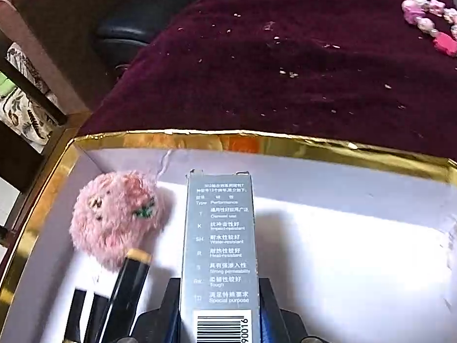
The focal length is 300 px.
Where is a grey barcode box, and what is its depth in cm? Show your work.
Location: (220, 262)
Endpoints: (181, 288), (258, 288)
Size in the image = 258 - 181 = 77 px
Physical size ~ 2.7 cm
Distance from the camera = focal length * physical size / size in the image = 300 * 2.7 / 77 = 10.5 cm
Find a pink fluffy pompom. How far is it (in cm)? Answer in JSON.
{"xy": [115, 219], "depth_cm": 15.4}
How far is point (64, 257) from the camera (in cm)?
18.2
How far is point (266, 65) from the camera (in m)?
0.213
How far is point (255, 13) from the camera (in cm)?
25.6
